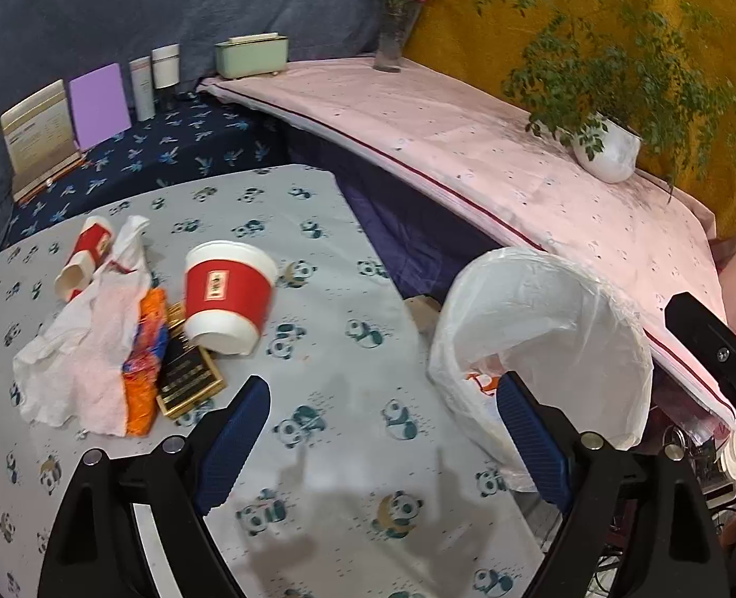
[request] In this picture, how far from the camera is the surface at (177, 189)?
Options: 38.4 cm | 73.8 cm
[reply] 38.4 cm
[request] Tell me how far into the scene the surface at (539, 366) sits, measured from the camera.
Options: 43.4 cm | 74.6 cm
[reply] 43.4 cm
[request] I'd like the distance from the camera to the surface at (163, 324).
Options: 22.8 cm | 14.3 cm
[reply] 22.8 cm
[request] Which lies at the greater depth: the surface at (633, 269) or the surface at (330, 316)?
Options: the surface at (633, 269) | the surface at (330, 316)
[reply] the surface at (633, 269)
